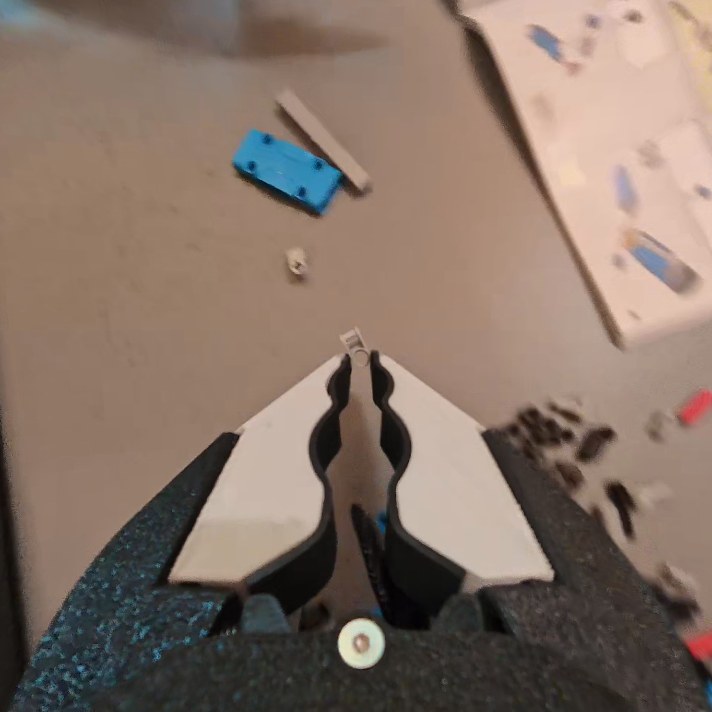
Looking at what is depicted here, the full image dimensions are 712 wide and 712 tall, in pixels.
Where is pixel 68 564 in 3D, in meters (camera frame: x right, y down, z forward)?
(-0.146, 0.108, 0.191)

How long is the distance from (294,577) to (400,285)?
15.2 centimetres

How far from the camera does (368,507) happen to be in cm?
17.3

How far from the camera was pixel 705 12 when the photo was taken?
7.23 inches

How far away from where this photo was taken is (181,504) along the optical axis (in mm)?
74

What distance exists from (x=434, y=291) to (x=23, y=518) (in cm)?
24.3

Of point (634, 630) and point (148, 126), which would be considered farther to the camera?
point (148, 126)

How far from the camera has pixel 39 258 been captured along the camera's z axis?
0.234m

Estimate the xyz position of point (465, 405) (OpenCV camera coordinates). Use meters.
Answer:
(0.051, 0.024, 0.176)

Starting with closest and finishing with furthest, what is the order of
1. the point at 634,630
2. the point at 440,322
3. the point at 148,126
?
the point at 634,630 < the point at 440,322 < the point at 148,126

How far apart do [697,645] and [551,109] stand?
0.237 meters

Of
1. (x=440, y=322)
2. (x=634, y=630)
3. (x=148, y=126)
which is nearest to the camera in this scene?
(x=634, y=630)

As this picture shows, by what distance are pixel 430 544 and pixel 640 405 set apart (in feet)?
0.486

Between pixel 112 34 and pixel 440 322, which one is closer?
pixel 440 322

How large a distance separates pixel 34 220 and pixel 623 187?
31.4 cm

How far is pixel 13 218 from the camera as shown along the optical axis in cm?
24.3

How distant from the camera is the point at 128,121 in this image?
9.58 inches

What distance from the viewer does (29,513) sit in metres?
0.201

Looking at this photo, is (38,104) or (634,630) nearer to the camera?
(634,630)

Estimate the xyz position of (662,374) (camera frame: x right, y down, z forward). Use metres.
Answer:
(0.134, 0.009, 0.164)

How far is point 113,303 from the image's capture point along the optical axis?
22.0 centimetres

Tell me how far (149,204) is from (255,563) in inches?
8.90

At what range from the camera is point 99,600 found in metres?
0.057
